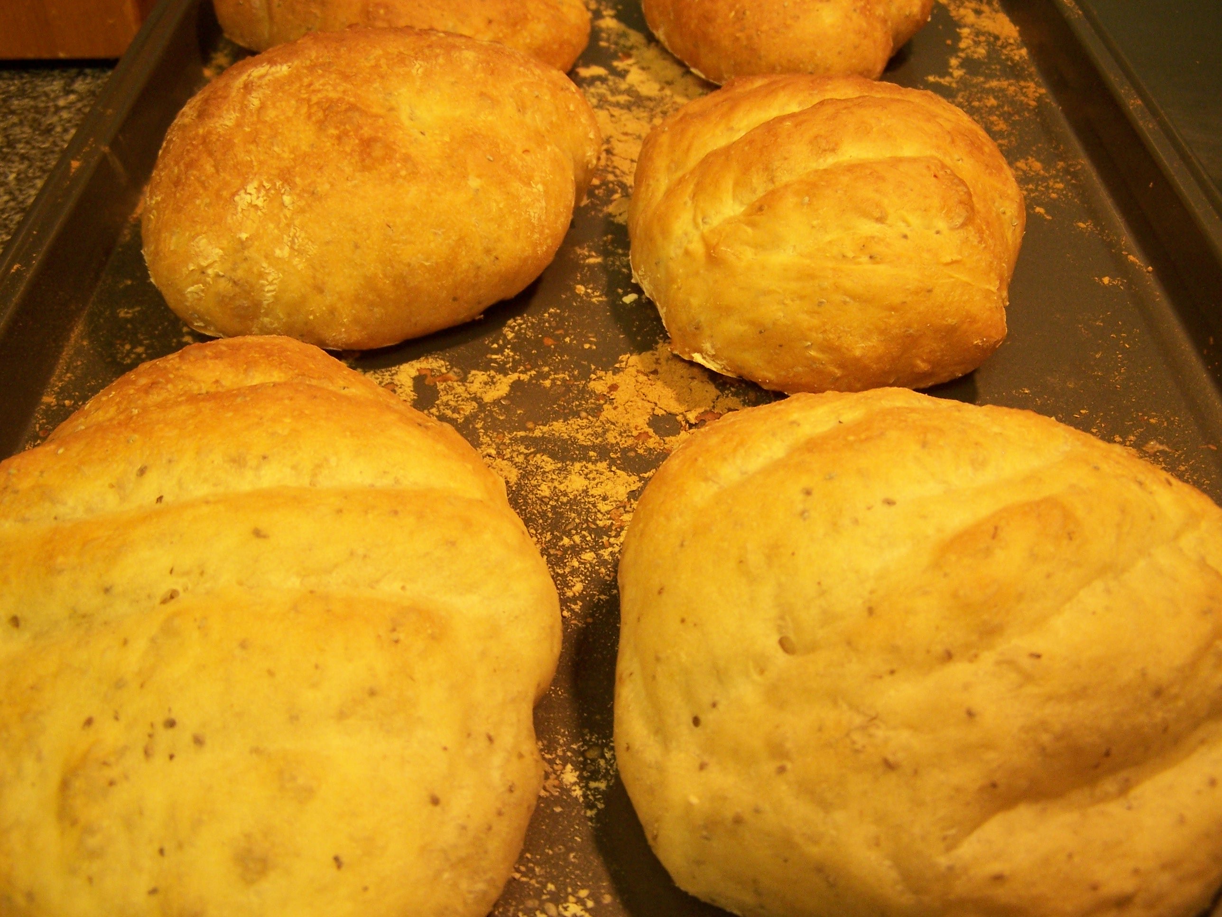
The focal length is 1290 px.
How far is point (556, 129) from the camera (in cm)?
40.4
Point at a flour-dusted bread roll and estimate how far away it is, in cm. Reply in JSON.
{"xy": [365, 186], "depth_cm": 36.8}
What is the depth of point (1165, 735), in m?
0.286
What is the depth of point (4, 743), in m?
0.282
